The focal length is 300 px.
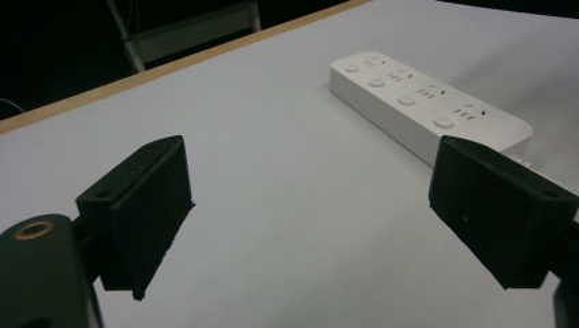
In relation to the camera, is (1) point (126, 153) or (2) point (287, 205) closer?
(2) point (287, 205)

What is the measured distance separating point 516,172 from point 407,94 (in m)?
0.224

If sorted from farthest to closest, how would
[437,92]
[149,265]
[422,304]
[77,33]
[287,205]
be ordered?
[77,33] → [437,92] → [287,205] → [422,304] → [149,265]

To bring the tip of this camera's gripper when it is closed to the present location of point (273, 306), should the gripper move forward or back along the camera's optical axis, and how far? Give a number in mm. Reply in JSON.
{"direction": "forward", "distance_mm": 67}

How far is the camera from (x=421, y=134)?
249 millimetres

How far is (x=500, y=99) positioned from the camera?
31.5 cm

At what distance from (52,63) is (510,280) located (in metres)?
2.093

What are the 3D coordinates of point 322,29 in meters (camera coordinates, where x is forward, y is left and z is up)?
(0.547, -0.062, 0.250)

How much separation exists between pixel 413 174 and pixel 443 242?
6.7 centimetres

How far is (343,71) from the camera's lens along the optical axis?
332mm

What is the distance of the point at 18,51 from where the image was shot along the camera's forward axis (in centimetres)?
150.9

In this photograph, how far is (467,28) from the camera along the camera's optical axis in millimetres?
477

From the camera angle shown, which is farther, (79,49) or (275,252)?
(79,49)

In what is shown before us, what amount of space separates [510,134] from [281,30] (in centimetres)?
45.2

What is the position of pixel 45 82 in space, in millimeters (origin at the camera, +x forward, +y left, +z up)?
(1622, 1347, 450)

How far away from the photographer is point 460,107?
25.7 centimetres

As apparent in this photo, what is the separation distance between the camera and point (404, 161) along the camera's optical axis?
26.0 centimetres

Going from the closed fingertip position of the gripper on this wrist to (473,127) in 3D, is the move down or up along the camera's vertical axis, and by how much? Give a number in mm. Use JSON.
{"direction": "up", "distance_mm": 31}

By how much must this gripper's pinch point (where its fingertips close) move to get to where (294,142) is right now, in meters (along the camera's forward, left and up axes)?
(0.186, 0.005, 0.023)

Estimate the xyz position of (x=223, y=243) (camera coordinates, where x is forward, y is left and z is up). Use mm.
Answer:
(217, 49, -58)

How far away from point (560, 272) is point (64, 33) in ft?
6.663

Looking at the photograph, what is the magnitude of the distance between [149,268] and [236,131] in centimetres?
25.7

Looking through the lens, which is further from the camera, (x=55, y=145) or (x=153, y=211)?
(x=55, y=145)

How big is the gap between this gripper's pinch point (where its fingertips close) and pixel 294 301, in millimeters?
106

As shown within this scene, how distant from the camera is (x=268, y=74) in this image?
1.392ft

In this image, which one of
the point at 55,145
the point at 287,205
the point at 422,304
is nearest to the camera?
the point at 422,304

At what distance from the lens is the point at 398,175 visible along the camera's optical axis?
0.817ft
